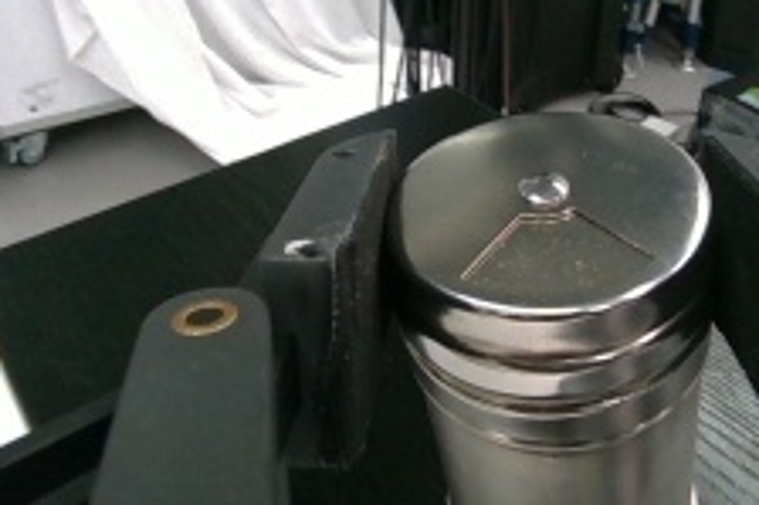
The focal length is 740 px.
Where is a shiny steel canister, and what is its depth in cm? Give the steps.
Pixel: (547, 208)
Endpoints: (408, 335), (706, 335)
Size in the image = 706 - 408 = 298 px
Actual size ~ 3.3 cm
Depth = focal length * actual size / size in the image = 740 * 3.3 / 298 = 8.2 cm
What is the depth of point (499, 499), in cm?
8.4
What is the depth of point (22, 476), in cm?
6.1
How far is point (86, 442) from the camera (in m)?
0.07
